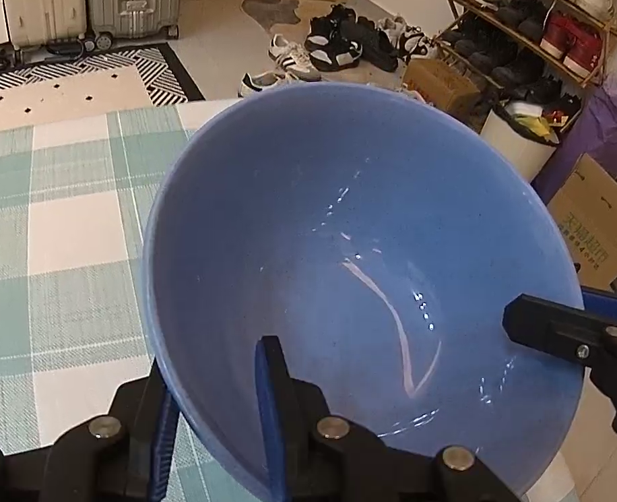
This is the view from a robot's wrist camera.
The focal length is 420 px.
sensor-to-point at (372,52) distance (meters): 2.14
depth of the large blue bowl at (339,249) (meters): 0.22
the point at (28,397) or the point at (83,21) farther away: point at (83,21)
